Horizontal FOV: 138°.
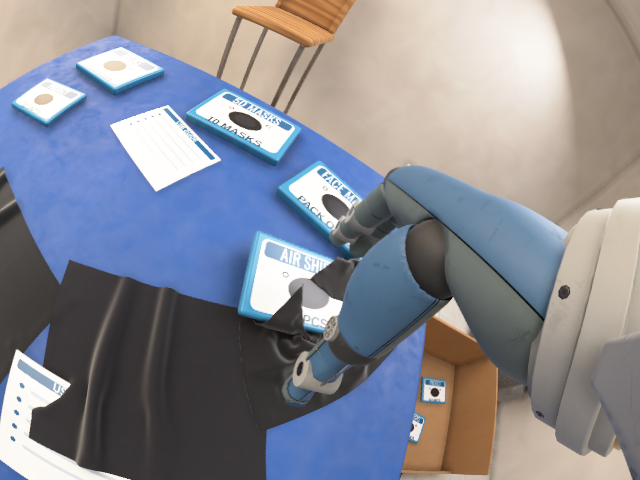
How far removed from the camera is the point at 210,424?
0.843ft

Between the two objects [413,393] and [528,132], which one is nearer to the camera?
[413,393]

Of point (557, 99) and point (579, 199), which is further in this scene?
point (579, 199)

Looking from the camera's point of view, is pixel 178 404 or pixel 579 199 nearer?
pixel 178 404

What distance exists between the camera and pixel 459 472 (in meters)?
0.885

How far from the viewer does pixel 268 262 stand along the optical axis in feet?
1.233

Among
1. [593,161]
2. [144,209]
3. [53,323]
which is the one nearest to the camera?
[53,323]

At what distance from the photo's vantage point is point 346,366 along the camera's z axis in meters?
0.155

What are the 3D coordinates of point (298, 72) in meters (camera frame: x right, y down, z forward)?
(-0.157, -1.221, 1.671)

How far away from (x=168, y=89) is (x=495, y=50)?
5.972 ft

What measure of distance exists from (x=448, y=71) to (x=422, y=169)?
1.785 m

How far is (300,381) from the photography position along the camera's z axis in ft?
0.566

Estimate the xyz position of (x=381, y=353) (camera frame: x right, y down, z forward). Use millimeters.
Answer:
(35, 64, 139)

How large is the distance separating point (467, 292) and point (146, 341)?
1.151 feet

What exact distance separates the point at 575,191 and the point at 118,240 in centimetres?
279.5

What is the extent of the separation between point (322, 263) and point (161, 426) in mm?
338

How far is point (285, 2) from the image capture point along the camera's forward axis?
42.64 inches

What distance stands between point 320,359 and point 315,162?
52.4 centimetres

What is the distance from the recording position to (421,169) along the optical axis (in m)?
0.154

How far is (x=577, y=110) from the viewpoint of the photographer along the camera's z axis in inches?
43.31

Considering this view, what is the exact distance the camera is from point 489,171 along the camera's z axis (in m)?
1.751

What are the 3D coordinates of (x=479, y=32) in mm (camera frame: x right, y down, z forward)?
(997, -1297, 1087)

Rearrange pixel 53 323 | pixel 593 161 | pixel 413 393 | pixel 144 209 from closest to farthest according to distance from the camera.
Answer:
pixel 53 323 → pixel 144 209 → pixel 413 393 → pixel 593 161
